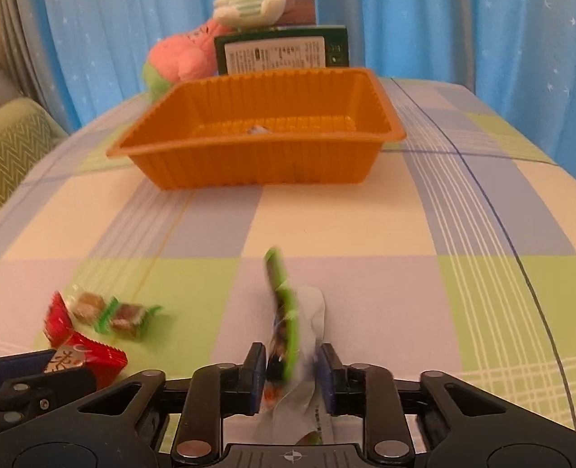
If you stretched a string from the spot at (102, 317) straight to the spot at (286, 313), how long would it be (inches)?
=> Around 5.4 in.
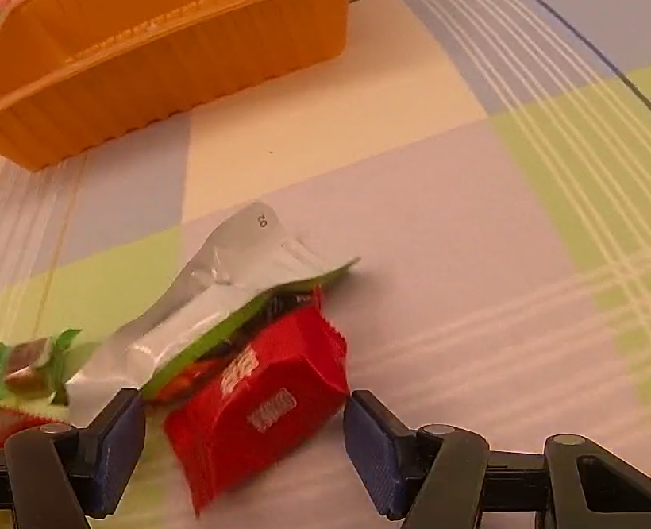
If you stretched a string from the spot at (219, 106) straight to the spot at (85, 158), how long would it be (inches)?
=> Around 3.5 in.
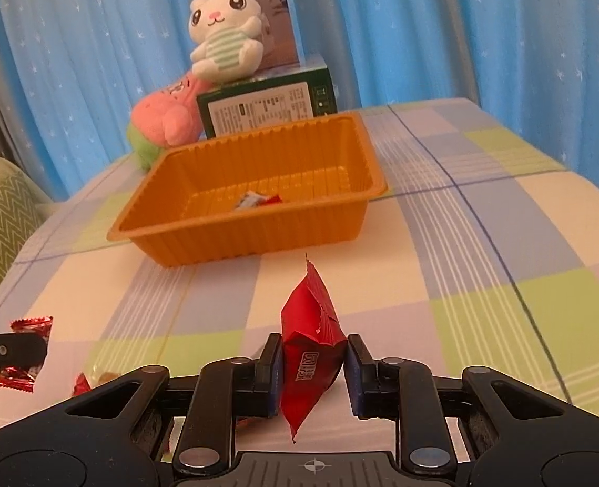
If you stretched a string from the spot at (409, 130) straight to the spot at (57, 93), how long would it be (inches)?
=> Around 47.2 in.
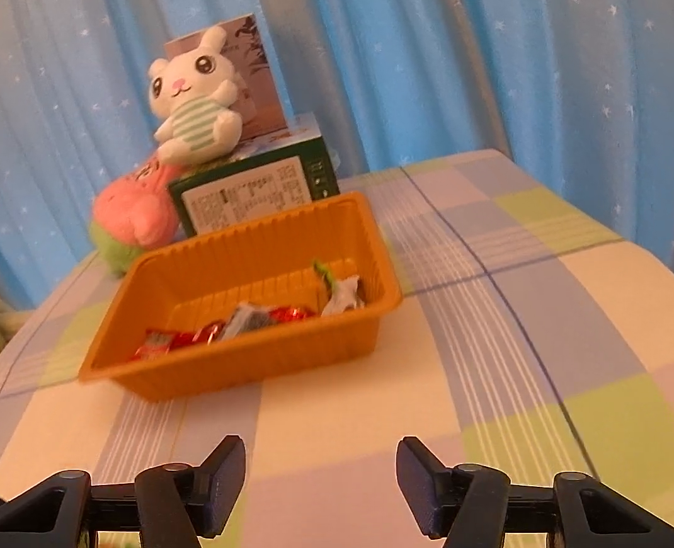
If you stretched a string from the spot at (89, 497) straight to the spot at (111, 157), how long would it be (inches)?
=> Around 41.1 in.
